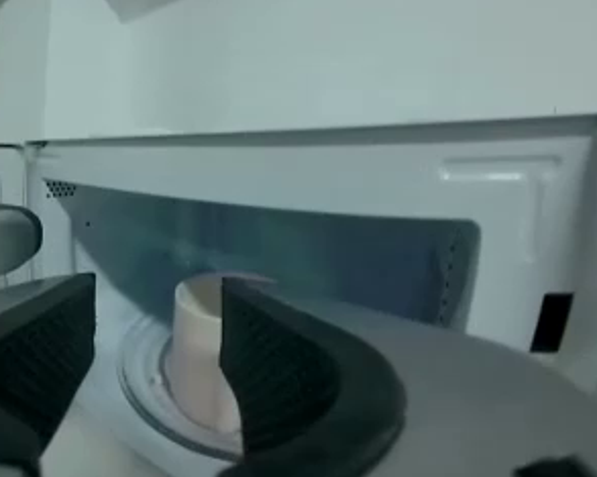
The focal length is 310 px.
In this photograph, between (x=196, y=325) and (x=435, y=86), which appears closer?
(x=196, y=325)

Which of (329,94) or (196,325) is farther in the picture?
(329,94)

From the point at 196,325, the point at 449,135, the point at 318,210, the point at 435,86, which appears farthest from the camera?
the point at 435,86

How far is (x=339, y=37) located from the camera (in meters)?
0.398

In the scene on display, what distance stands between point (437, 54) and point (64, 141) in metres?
0.445

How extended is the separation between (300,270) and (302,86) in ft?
0.854

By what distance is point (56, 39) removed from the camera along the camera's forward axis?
36.5cm

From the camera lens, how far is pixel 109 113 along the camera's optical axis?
52.2 cm

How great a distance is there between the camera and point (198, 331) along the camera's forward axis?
0.675 ft

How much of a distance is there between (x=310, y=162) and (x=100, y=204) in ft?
0.839

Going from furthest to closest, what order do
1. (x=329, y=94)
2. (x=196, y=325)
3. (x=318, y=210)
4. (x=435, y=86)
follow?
(x=329, y=94)
(x=435, y=86)
(x=196, y=325)
(x=318, y=210)

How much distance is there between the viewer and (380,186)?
0.379 feet

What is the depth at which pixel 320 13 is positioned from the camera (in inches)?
15.46

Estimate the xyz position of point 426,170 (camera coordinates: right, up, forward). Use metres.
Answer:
(0.044, 0.021, 0.109)

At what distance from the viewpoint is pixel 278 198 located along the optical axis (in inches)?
5.08

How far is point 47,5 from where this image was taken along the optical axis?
1.098ft

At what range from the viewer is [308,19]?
0.400m

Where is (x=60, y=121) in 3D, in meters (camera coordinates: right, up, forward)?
(-0.438, 0.198, 0.425)

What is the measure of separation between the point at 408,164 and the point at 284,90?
1.283ft

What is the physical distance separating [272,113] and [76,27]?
1.473 feet

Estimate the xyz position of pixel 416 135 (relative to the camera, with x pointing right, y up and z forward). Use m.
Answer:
(0.042, 0.032, 0.107)

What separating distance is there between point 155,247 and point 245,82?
30.1 centimetres

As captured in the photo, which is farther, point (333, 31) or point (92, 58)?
point (92, 58)
